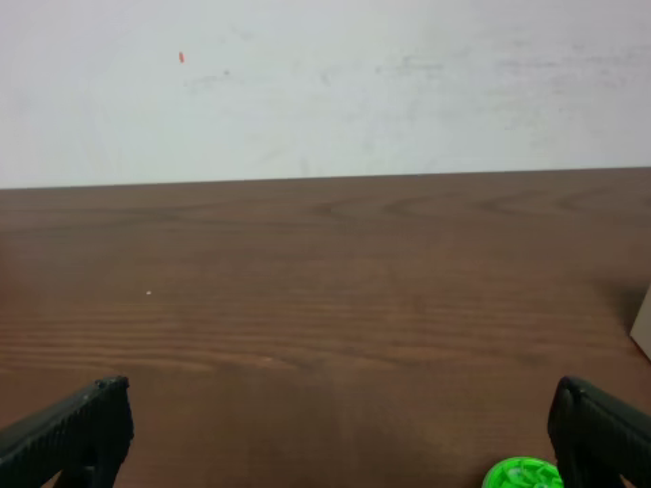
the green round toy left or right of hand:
Right.
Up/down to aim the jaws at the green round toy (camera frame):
Down.
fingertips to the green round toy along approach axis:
8.1 centimetres.
